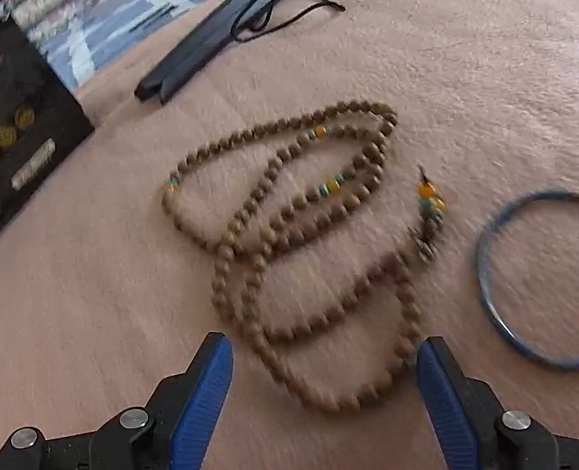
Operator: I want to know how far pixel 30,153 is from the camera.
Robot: I'd say 0.251 metres.
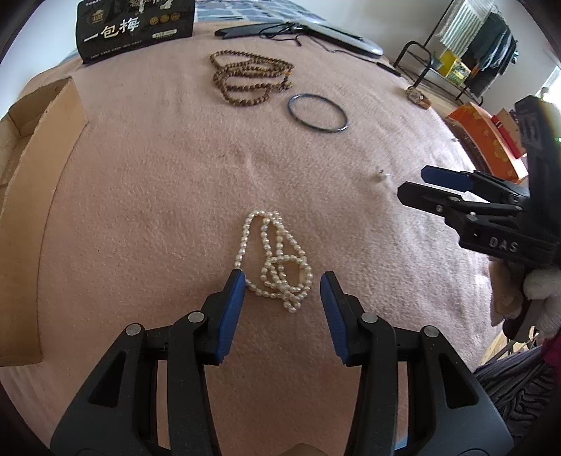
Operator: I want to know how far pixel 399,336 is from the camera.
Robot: I'd say 0.068 metres.
